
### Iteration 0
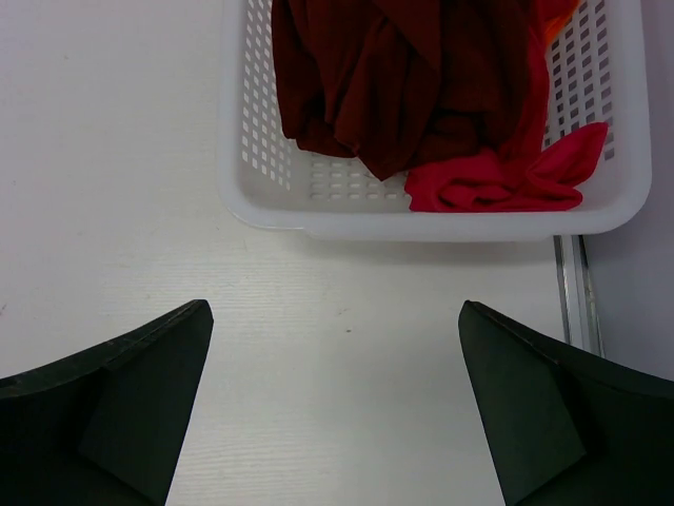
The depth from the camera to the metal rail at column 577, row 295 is 34.4 cm.
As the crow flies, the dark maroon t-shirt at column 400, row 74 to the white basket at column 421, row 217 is 9.5 cm.
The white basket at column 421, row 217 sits 24.8 cm from the camera.

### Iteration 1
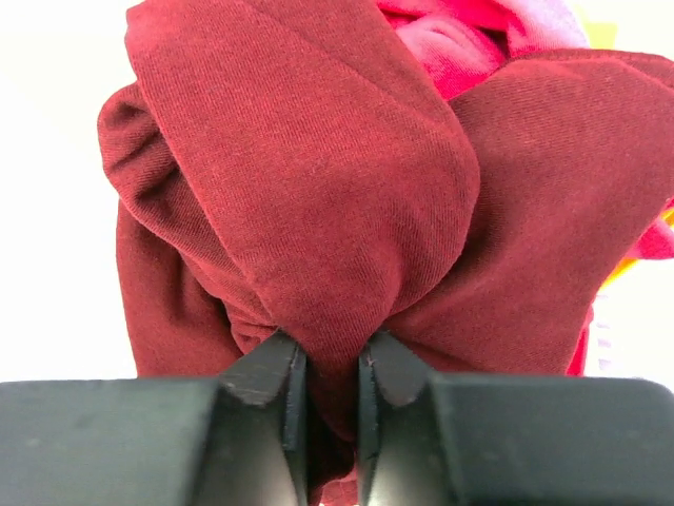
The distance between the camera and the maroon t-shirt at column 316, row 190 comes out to 9.4 cm.

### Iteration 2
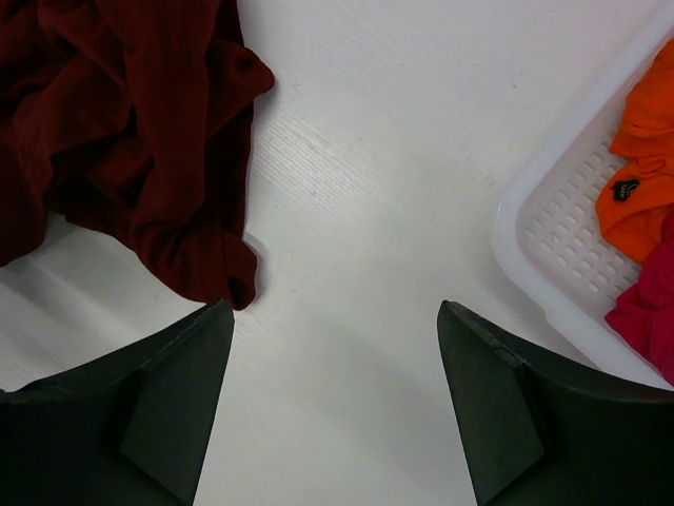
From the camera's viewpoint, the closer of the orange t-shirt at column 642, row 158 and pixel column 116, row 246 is the orange t-shirt at column 642, row 158.
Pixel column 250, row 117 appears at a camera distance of 32.6 cm.
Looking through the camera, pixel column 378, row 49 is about 32.5 cm away.

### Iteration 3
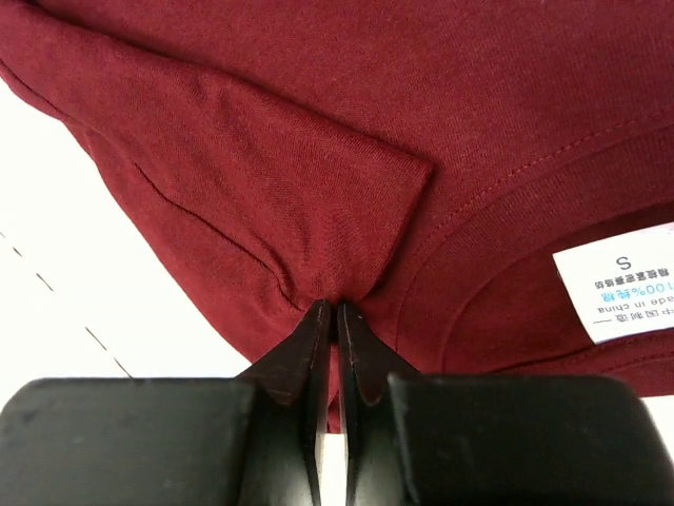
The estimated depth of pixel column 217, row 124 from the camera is 13.9 cm.
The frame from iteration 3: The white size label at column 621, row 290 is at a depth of 11.7 cm.
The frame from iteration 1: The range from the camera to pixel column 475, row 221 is 11.6 cm.

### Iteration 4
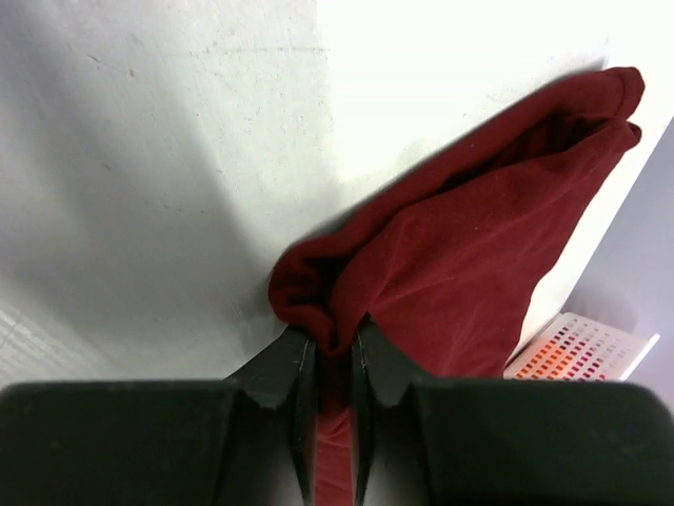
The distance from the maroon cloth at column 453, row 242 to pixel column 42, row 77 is 12.8 cm.
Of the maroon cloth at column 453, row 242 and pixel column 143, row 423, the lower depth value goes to pixel column 143, row 423.

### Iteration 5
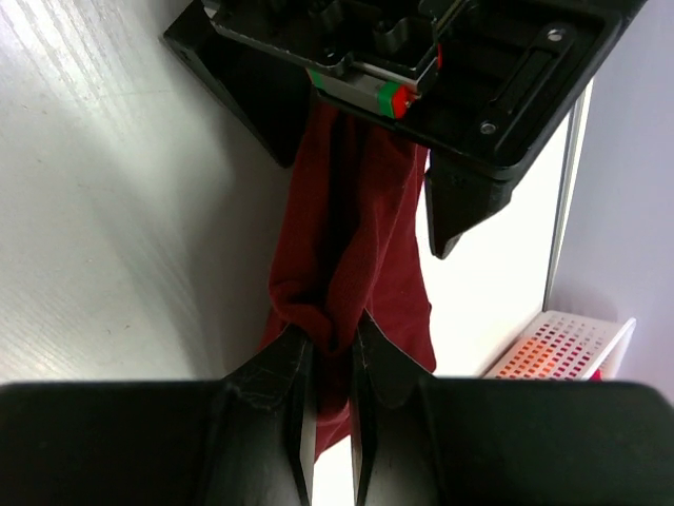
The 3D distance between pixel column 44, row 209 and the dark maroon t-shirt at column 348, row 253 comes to 12.4 cm.
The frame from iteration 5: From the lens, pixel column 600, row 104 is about 44.6 cm away.
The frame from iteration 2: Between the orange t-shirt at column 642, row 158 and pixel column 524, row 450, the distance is 29.7 cm.
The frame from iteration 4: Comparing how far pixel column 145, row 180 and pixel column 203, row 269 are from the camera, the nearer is pixel column 145, row 180.
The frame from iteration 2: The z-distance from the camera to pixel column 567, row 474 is 6.7 cm.
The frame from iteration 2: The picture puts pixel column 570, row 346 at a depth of 32.0 cm.
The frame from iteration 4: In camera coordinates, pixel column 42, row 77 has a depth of 6.5 cm.
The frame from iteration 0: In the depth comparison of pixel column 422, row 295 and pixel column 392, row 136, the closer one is pixel column 392, row 136.
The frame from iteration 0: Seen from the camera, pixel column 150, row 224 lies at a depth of 36.6 cm.
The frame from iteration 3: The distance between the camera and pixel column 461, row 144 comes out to 11.5 cm.
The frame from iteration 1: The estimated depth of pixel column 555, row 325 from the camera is 13.6 cm.
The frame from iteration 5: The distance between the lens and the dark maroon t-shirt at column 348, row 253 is 13.2 cm.
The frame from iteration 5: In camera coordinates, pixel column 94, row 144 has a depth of 16.4 cm.
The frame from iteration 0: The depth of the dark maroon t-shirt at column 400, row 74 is 26.5 cm.
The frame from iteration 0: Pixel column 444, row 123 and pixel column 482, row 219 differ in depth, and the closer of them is pixel column 482, row 219.
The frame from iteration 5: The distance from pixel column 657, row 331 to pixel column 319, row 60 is 64.0 cm.
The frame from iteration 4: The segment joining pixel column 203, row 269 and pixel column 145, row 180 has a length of 3.2 cm.
